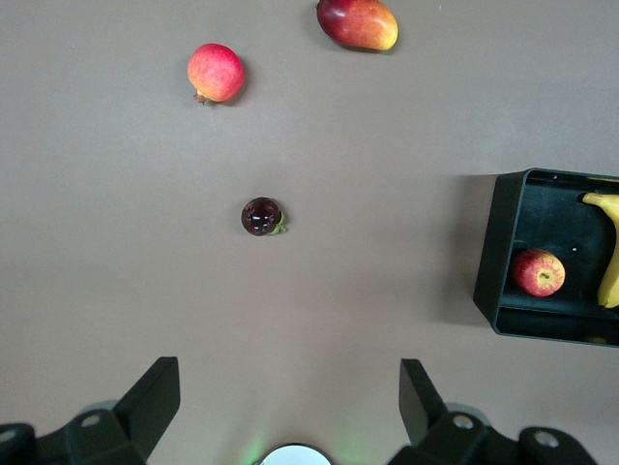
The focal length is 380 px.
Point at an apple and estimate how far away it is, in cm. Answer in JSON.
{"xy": [539, 272], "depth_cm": 55.9}
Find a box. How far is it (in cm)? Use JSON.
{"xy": [498, 252], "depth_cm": 55.5}
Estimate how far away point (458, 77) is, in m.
0.576
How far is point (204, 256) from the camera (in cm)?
64.0
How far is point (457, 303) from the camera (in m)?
0.641
